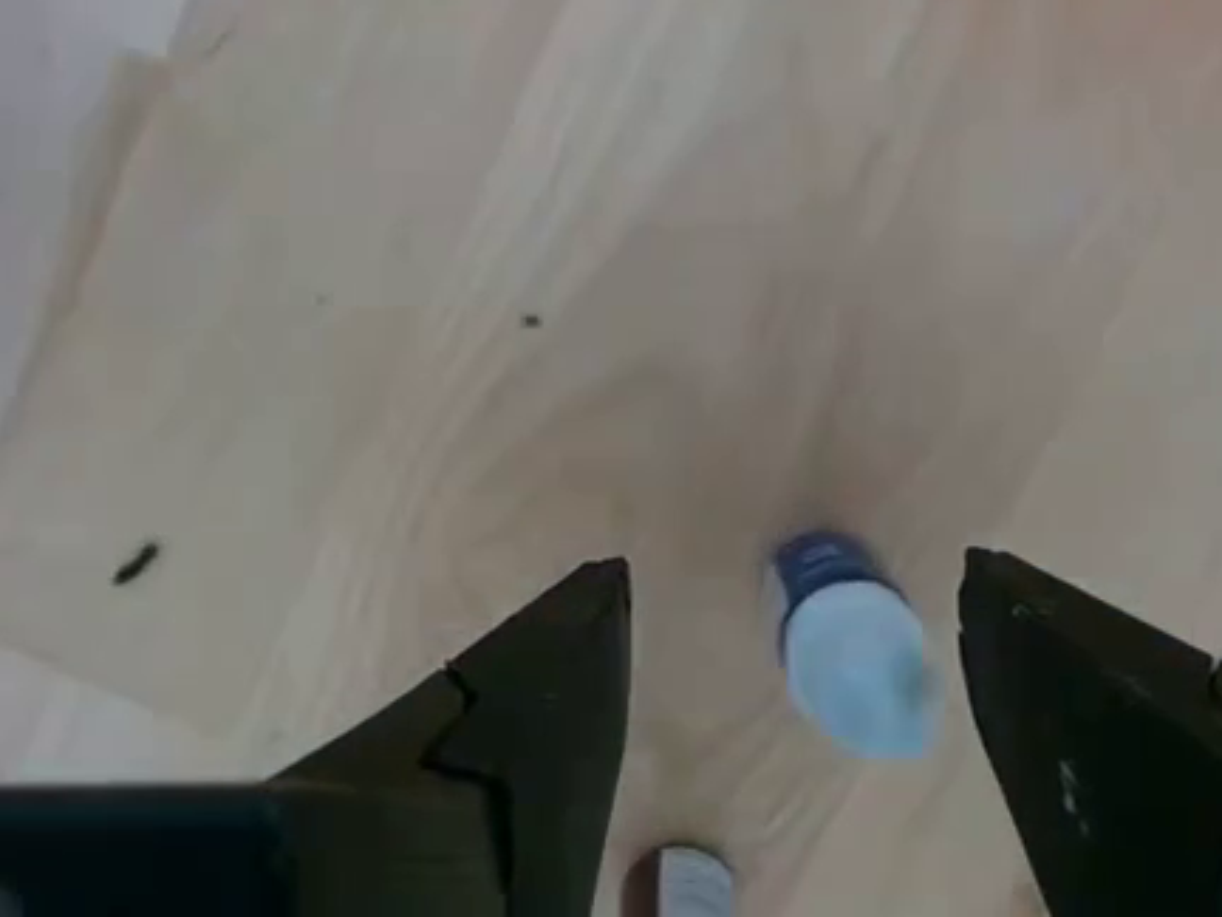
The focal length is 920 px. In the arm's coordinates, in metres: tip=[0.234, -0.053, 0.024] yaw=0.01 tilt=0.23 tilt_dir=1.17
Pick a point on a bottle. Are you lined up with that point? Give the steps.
Bottle: pixel (852, 641)
Where the gripper would land: (750, 511)
Gap right in the picture ≈ 0.011 m
Gap up in the picture ≈ -0.012 m
Picture right, in the arm's axes = (cos(yaw), sin(yaw)) = (cos(0.01), sin(0.01)) = (1.000, 0.010)
Picture up, in the arm's axes = (-sin(yaw), cos(yaw)) = (-0.010, 1.000)
Move = gap right × picture right + gap up × picture up = 0.011 × (1.000, 0.010) + (-0.012) × (-0.010, 1.000) = (0.011, -0.012) m
New position = tip + move = (0.234, -0.053) + (0.011, -0.012) = (0.245, -0.065) m
Distance to move = √(0.011² + (-0.012)²) = 0.016 m
Lined up (within 0.02 m)? 0.016 < 0.02, so yes
